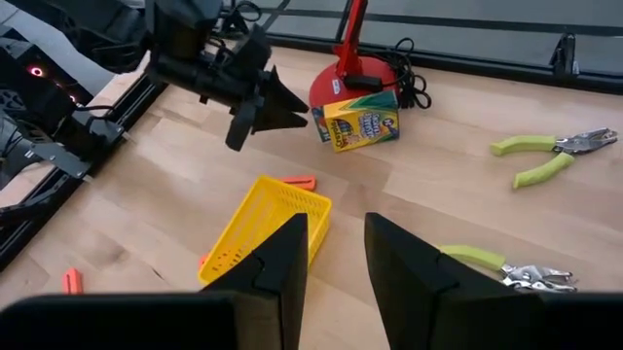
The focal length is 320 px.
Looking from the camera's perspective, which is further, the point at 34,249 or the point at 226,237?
the point at 34,249

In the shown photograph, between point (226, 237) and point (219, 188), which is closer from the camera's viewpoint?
point (226, 237)

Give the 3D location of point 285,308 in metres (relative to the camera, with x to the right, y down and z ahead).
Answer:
(-0.005, 0.026, 0.060)

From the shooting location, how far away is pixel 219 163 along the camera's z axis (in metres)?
0.538

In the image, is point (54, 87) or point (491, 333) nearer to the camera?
point (491, 333)

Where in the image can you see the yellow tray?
(269, 228)

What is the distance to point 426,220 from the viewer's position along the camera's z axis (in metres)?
0.396

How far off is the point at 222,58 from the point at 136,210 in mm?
308

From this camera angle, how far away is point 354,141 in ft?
1.536

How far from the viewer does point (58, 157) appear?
0.620m

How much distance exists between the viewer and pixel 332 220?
43.0cm

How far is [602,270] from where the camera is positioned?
32.2cm

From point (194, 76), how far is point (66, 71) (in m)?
3.001

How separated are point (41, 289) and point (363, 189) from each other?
0.531 meters

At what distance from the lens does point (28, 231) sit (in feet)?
1.829

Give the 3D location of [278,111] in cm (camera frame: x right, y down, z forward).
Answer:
(-4.2, -8.4, 42.8)

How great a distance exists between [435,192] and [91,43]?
0.449 meters

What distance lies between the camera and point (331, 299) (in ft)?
1.239
